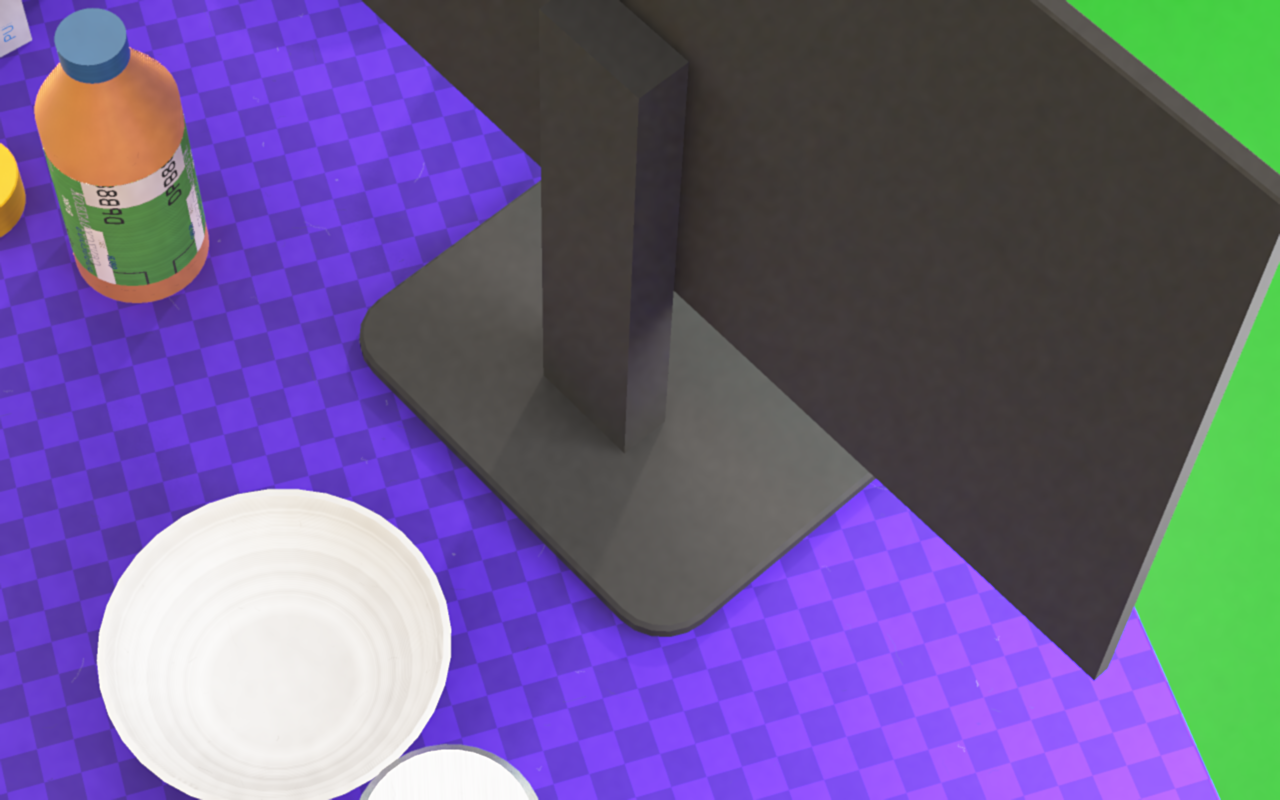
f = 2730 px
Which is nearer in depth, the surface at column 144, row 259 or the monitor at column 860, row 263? monitor at column 860, row 263
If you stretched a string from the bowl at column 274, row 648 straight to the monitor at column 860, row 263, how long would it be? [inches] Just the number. 13.4
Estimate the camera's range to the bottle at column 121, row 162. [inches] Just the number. 46.3
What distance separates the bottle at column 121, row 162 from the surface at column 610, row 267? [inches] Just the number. 8.9
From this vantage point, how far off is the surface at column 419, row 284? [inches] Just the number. 50.0
